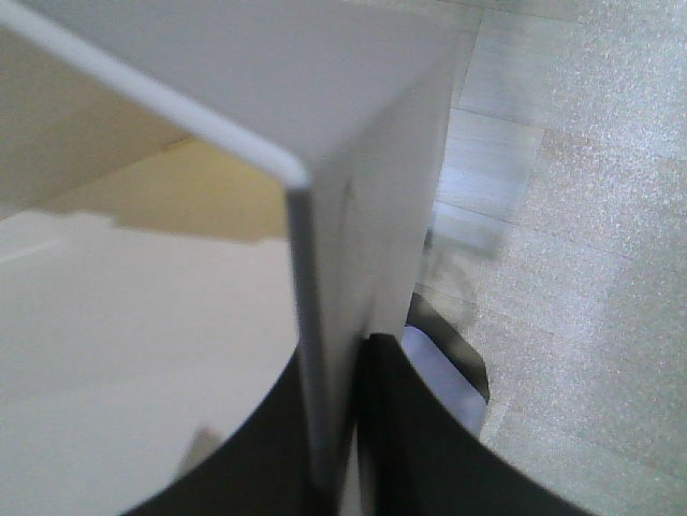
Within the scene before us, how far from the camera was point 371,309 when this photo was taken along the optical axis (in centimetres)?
13.1

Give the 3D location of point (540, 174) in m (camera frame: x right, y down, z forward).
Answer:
(0.261, -0.086, 0.716)

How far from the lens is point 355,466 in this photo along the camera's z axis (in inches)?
4.73

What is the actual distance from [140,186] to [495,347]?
21.78 inches

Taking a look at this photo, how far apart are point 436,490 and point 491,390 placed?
764 mm

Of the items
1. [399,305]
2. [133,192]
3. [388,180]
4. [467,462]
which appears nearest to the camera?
[467,462]

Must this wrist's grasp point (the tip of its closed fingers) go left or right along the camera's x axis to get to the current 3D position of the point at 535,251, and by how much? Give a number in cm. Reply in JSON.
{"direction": "right", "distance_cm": 25.8}

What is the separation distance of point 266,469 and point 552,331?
730mm

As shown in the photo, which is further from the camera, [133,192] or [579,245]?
[579,245]

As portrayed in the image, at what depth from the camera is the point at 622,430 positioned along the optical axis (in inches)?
27.94

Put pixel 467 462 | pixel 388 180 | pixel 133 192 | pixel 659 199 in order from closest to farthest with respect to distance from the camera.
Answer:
pixel 467 462, pixel 388 180, pixel 133 192, pixel 659 199

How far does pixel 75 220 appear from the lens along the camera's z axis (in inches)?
14.86

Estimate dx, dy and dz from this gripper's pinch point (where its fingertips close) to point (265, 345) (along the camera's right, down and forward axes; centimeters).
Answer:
(-4.2, 2.6, 16.2)

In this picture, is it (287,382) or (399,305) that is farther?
(399,305)

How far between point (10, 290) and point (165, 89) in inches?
12.20

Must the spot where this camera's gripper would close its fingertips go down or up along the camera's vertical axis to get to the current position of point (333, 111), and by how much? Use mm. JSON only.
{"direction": "up", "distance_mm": 50}

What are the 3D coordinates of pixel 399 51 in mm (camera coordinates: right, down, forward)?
(15, -51, 144)

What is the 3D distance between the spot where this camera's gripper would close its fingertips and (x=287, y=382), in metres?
0.031

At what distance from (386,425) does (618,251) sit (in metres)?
0.699

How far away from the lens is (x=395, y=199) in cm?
13.0

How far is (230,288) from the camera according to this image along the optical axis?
1.050ft

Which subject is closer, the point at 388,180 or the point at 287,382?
the point at 287,382

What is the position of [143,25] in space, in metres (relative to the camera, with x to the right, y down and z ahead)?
(-0.034, -0.036, 0.090)

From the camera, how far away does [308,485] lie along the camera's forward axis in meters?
0.065

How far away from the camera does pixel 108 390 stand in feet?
0.875

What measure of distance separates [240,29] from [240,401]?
0.643 feet

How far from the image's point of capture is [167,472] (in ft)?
0.792
